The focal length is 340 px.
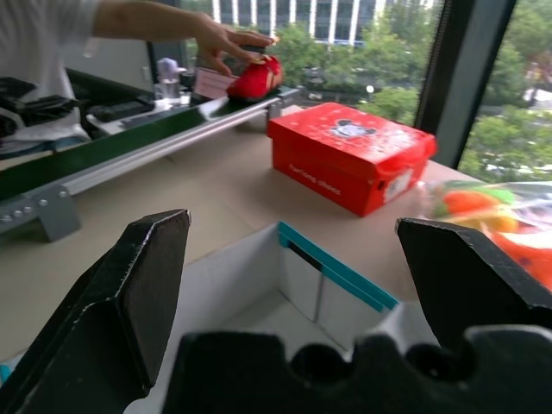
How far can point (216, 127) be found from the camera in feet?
1.905

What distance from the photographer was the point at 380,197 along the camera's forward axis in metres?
0.463

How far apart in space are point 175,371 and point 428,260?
6.7 cm

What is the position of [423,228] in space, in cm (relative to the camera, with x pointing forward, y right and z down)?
(8.9, 4.0, 0.6)

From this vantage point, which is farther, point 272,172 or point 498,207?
point 272,172

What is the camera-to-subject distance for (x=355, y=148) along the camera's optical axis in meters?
0.452

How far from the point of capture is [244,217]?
478mm

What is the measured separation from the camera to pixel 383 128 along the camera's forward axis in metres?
0.518

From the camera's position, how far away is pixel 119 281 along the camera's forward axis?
0.060 metres

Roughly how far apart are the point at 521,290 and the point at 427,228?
0.029 meters

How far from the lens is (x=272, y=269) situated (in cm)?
32.4

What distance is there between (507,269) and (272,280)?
277 millimetres

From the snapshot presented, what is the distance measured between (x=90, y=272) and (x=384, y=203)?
46.2 cm

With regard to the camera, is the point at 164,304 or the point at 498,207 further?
the point at 498,207

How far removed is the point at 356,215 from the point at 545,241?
0.688 feet

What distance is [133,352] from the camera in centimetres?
6.2

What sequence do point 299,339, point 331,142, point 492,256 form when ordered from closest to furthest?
point 492,256, point 299,339, point 331,142

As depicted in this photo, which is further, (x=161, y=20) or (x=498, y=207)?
(x=161, y=20)

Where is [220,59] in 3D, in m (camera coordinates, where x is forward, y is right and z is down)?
(0.659, -0.100, -0.285)

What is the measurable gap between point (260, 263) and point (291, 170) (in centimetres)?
26.7

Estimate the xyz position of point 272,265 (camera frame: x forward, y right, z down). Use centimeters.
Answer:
(32.0, 0.0, 5.5)

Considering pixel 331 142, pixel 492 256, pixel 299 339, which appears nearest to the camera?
pixel 492 256

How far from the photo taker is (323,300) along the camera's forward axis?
28.9cm
